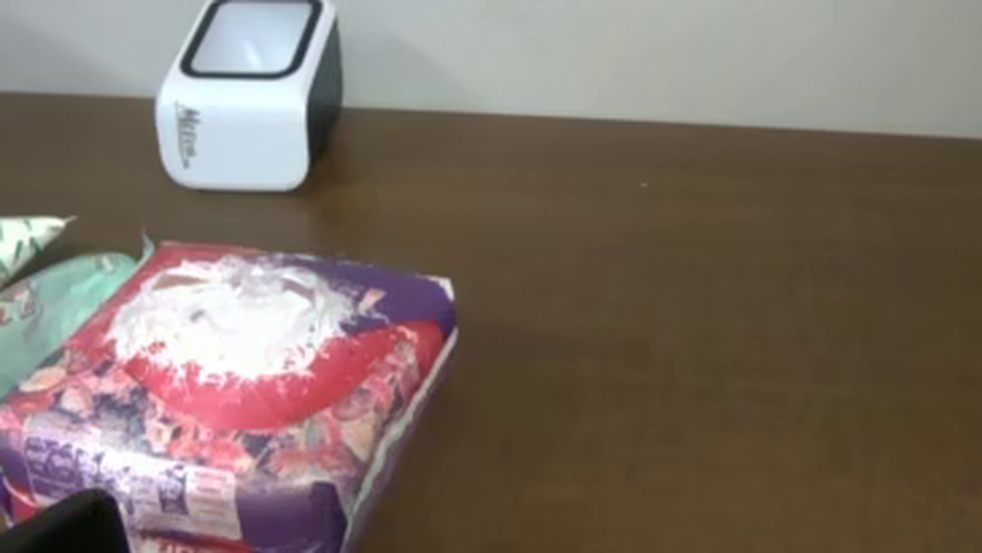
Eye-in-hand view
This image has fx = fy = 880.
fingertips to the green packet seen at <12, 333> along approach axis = 214 millimetres
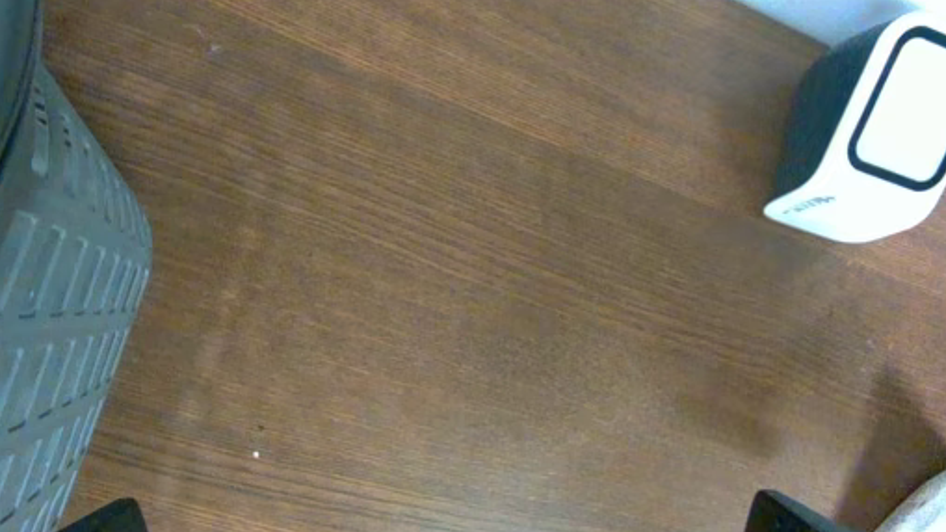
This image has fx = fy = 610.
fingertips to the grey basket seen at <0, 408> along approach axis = 69 millimetres
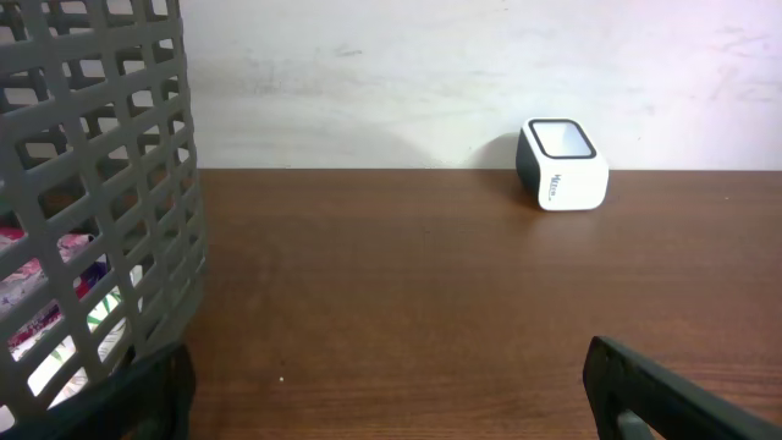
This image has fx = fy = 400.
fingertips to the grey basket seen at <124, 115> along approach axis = 139 millimetres
